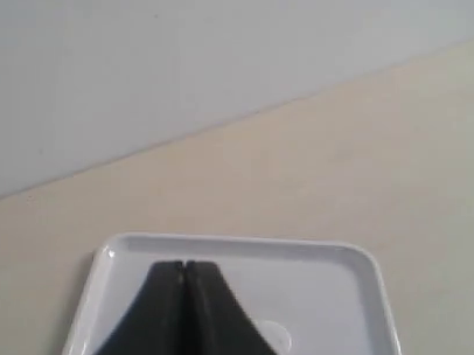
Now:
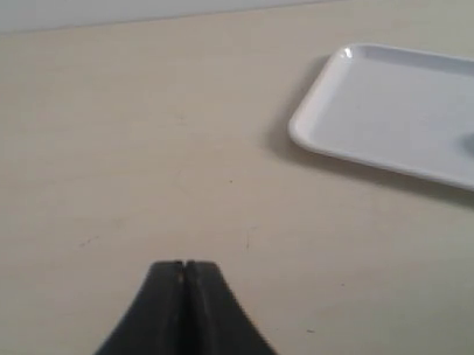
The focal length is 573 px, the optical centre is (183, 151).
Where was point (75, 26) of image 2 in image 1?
out of view
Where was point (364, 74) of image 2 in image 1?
[129, 275]
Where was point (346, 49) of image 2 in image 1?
[107, 248]
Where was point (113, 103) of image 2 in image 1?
out of view
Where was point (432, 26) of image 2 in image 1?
[187, 192]
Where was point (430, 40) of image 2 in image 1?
[186, 211]
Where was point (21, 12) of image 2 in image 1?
out of view
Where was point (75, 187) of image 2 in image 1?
out of view
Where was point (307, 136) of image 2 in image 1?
out of view
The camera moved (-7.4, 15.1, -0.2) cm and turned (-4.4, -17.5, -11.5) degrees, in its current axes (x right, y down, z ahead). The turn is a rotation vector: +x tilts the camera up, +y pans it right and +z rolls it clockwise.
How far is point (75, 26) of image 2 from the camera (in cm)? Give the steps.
In image 1: out of view, so can't triangulate
Estimated depth ~ 65.9 cm
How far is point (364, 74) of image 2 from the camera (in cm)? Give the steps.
In image 1: (129, 275)
Lens distortion: small
Without the rotation = (129, 275) rotated by (4.4, 17.5, 11.5) degrees = (285, 235)
Disparity in y = 235 - 74 = 161 px
Pixels from centre = 235 - 151 = 84 px
Depth = (focal length * move down - pixels from centre * move ahead) / disparity = (573 * 15.1 - 84 * (-0.2)) / 161 = (8652.3 - (-16.8)) / 161 = 8669.1 / 161 = 53.8 cm
